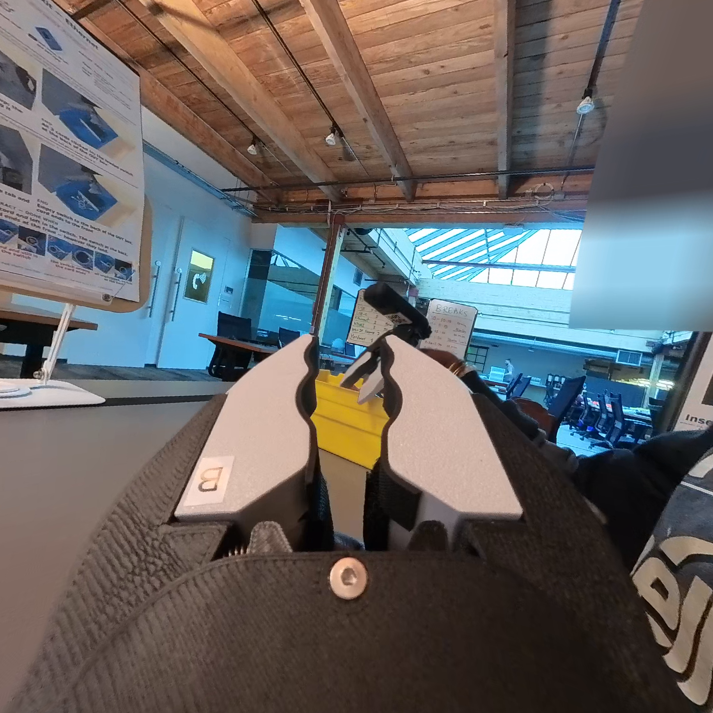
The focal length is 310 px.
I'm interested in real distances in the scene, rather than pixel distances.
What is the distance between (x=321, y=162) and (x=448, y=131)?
5.914 ft

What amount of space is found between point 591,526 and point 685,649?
21.3 centimetres

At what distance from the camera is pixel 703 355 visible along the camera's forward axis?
583 millimetres

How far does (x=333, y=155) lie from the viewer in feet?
14.312

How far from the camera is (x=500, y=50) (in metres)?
2.294

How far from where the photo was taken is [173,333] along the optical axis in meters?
4.947

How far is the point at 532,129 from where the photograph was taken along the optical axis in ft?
10.786

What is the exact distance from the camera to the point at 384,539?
0.155m

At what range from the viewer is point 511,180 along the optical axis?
13.325ft

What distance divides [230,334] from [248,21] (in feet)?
8.931

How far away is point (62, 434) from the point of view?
0.338m

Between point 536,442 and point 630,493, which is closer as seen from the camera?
point 630,493

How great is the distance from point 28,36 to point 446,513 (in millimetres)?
767

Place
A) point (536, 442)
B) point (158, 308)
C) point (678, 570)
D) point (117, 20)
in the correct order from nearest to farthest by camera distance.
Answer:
point (678, 570) → point (536, 442) → point (117, 20) → point (158, 308)

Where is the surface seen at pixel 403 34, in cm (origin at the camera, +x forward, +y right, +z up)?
(258.8, 37.2, 258.7)

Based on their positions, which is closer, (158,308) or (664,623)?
(664,623)

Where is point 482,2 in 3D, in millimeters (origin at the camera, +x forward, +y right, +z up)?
(2269, 876, 2481)

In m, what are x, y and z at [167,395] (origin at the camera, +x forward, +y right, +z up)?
(0.608, -0.373, -0.078)

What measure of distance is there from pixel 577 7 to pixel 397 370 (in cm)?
346.9

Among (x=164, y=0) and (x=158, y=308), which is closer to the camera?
(x=164, y=0)

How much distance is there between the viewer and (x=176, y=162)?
13.829 ft

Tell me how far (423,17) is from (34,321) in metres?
3.256

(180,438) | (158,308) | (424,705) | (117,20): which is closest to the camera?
(424,705)
